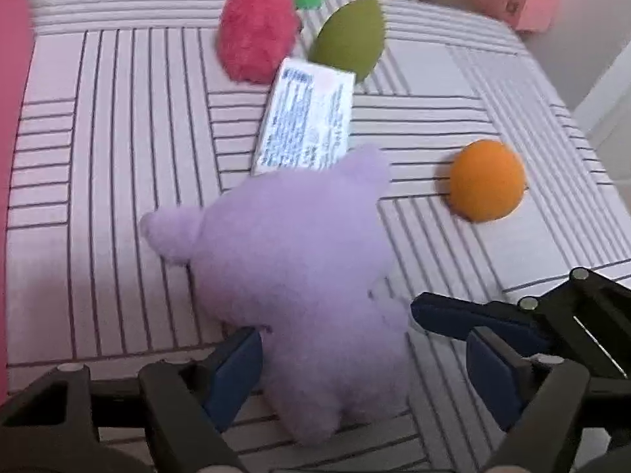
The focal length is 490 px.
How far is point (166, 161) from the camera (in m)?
0.217
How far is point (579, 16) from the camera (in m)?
0.741
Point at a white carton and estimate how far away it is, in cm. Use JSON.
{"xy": [304, 118], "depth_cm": 23.0}
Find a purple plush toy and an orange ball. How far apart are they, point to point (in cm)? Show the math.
Purple plush toy: pixel (302, 289), depth ≈ 16.4 cm
Orange ball: pixel (486, 180), depth ≈ 24.0 cm
Gap in the image plane ≈ 9.3 cm
Depth gap = 24.0 - 16.4 = 7.6 cm
Straight-line distance = √(gap in the image plane² + depth gap²) = √(9.3² + 7.6²) = 12.0 cm
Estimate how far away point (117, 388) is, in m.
0.086
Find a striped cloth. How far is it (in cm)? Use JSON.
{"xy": [126, 211], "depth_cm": 19.7}
